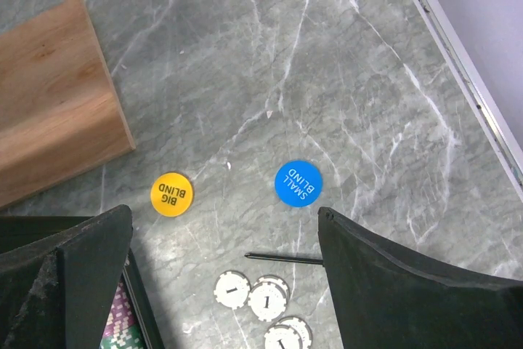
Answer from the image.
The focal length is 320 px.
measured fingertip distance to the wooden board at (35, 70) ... 38.6 centimetres
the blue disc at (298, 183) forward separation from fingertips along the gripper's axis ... 12.9 centimetres
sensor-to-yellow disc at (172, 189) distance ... 36.2 centimetres
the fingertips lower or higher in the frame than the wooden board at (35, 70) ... lower
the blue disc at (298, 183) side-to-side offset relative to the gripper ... right by 7.4 centimetres
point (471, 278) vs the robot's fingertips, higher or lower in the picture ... lower
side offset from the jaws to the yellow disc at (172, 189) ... left by 6.7 centimetres
